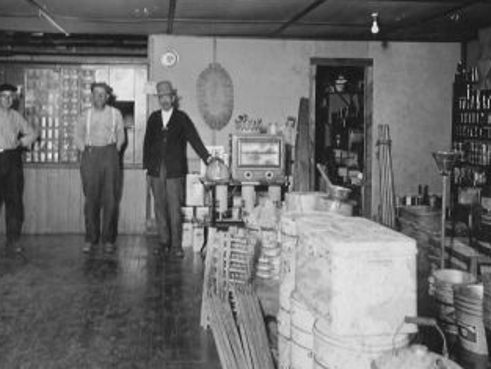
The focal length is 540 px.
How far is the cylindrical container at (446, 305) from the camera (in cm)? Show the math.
Edges: (471, 274), (449, 342)
Actual span ≈ 34.8 cm
Span in pixels = √((471 - 449)² + (342 - 274)²) = 71 px
Distance = focal length · actual span / span in pixels = 540 · 34.8 / 71 = 264.7 cm
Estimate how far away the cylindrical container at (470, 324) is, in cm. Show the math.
Edges: (467, 283), (472, 353)
Actual span ≈ 29.3 cm
Span in pixels = √((472 - 467)² + (353 - 283)²) = 70 px
Distance = focal length · actual span / span in pixels = 540 · 29.3 / 70 = 226.0 cm
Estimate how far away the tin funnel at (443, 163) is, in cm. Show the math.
Edges: (431, 155), (459, 155)
Actual span ≈ 27.1 cm
Span in pixels = 459 - 431 = 28 px
Distance = focal length · actual span / span in pixels = 540 · 27.1 / 28 = 522.6 cm
